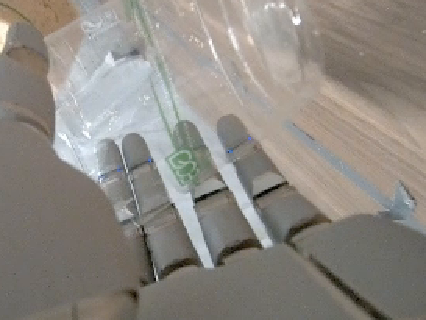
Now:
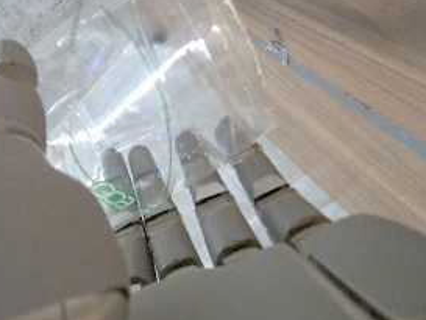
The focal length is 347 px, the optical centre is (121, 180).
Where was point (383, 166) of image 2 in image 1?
[329, 190]
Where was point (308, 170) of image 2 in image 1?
hidden
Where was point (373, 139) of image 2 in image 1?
[319, 166]
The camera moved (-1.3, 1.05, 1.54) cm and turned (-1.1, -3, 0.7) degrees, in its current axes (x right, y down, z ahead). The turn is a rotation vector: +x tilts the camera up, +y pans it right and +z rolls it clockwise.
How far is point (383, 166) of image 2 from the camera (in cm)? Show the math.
Same point in image 1: (329, 190)
Lens distortion: small
Corrected for the turn = (329, 190) rotated by (1.1, 3, -0.7) degrees = (355, 181)
Disparity in x = 355 - 383 = -28 px
Pixels from centre = 355 - 121 = 234 px
Depth = (focal length * move right - pixels from centre * move ahead) / disparity = (347 * (-1.3) - 234 * 1.54) / (-28) = (-451.1 - 360.36) / (-28) = -811.46 / (-28) = 29.0 cm
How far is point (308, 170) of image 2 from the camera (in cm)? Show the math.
Same point in image 1: hidden, so can't triangulate
Depth by eye ~ 50.1 cm
